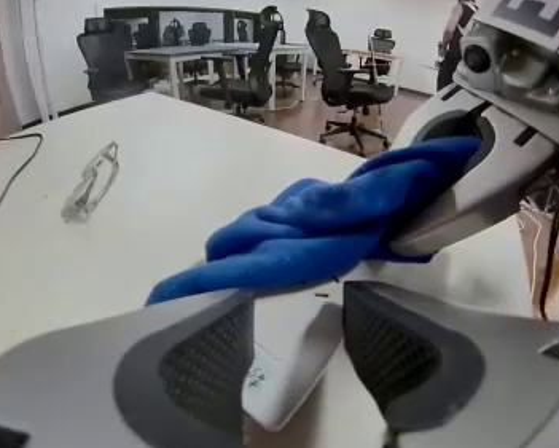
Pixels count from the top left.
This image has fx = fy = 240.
Distance from camera to the white power strip @ (281, 361): does it exceed 62 mm? (Y/N)
=> Y
Quick one: depth of the spot at pixel (231, 91)? Give it in millimetres. Tell me briefly.
=> Close to 1740 mm.
I'm checking: the spot at pixel (195, 15) further than 7400 mm from the camera? (Y/N)
=> N
Taking the spot at pixel (453, 243) as the reference, how far behind it is the spot at pixel (206, 123) in depth? Give it in millimetres. Tell me briefly.
=> Just about 273 mm.
camera to the spot at pixel (166, 37) distance pls
Give it in millimetres. Tell me briefly.
=> About 2927 mm from the camera.
